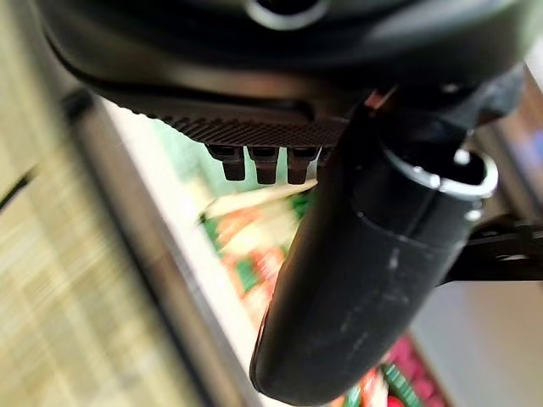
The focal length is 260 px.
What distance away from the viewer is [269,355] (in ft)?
0.242

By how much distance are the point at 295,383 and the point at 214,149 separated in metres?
0.103

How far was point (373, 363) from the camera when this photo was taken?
68 millimetres

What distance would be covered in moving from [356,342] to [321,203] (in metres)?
0.035

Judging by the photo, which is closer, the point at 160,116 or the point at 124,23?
the point at 124,23

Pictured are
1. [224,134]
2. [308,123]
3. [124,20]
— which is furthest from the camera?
[224,134]

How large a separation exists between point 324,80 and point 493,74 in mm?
28

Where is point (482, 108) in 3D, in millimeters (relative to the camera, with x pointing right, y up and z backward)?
(36, 19, -47)

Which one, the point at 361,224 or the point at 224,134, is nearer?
the point at 361,224

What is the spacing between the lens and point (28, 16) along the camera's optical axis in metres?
0.303

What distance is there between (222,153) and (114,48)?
88mm

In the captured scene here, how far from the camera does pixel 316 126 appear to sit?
0.069m

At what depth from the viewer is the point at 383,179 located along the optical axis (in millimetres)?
47

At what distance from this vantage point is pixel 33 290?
1.188 ft

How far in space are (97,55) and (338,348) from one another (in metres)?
0.080

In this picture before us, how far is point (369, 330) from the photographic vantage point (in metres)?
0.060

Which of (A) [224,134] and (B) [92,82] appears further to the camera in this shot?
(A) [224,134]

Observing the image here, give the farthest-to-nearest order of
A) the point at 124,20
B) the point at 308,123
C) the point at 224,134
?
the point at 224,134 > the point at 308,123 > the point at 124,20

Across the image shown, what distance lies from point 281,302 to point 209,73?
0.178 feet

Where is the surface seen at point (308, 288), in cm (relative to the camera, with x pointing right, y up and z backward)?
(0.6, -1.7, -6.0)

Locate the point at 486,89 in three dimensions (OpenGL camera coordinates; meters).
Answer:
(0.037, 0.022, -0.046)

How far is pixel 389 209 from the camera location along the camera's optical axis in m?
0.048

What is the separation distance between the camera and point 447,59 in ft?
0.133
